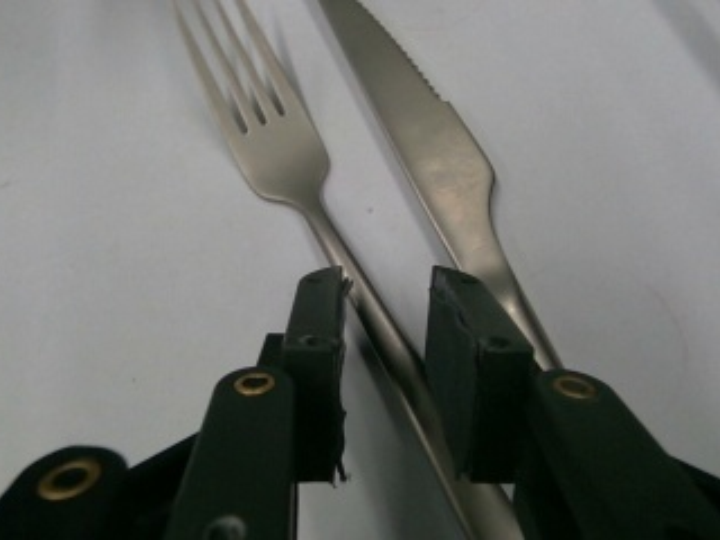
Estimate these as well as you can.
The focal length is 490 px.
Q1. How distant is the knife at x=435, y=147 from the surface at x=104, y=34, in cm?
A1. 11.9 centimeters

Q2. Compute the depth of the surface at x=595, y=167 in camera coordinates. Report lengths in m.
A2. 0.129 meters

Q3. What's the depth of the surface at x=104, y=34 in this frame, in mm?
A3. 157 millimeters

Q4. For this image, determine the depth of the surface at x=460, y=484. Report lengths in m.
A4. 0.087 meters

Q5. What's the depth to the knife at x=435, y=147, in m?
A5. 0.119 meters

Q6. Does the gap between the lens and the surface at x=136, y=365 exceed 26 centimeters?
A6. No

